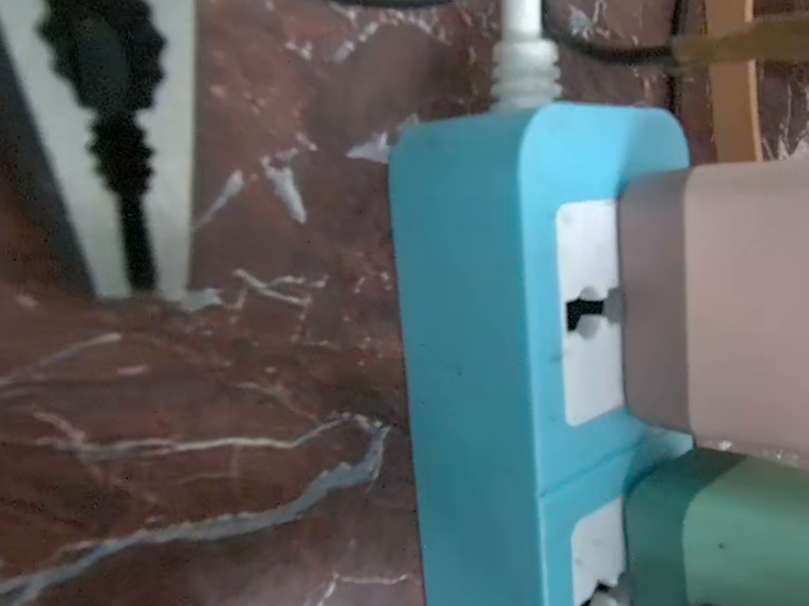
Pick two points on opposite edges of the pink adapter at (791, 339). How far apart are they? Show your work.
Physical span ≈ 4.2 cm
Opposite edges: (791, 158), (791, 461)
Span in pixels = 461 − 158 = 303 px
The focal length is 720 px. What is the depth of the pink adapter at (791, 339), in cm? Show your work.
Depth = focal length × physical span / span in pixels = 720 × 4.2 / 303 = 10.0 cm
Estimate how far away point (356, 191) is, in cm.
12.0
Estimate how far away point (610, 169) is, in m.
0.12
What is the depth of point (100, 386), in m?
0.09
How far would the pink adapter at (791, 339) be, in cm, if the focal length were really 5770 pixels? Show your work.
Depth = focal length × physical span / span in pixels = 5770 × 4.2 / 303 = 80.0 cm
